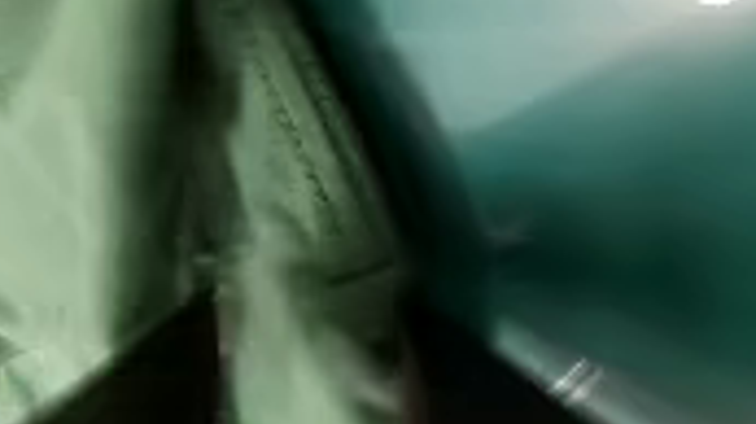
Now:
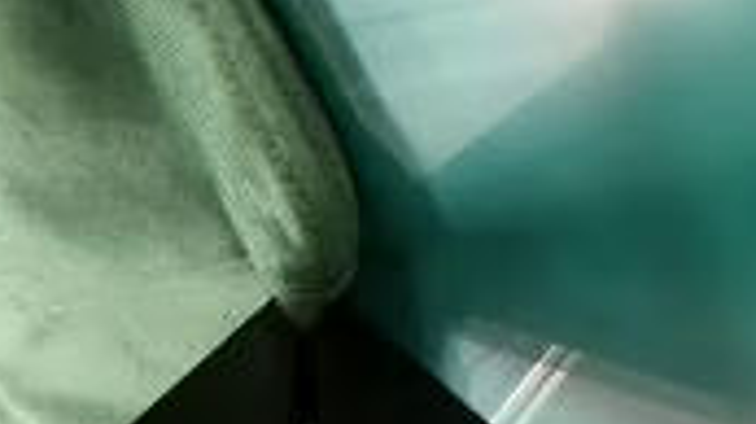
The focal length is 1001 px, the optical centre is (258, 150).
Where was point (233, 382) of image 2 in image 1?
on the gripper
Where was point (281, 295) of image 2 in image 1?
moved
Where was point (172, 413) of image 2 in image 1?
on the gripper
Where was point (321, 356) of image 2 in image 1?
on the gripper
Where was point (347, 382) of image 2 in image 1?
on the gripper
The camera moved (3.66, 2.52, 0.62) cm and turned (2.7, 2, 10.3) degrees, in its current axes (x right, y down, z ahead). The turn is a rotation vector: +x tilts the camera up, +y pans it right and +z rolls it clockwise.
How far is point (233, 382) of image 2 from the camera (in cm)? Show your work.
Match in image 1: it moves with the camera, so can't triangulate
Depth by eye ≈ 12.5 cm
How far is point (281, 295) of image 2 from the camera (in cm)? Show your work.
Match in image 1: it moved, so can't triangulate
Depth by eye ≈ 15.2 cm
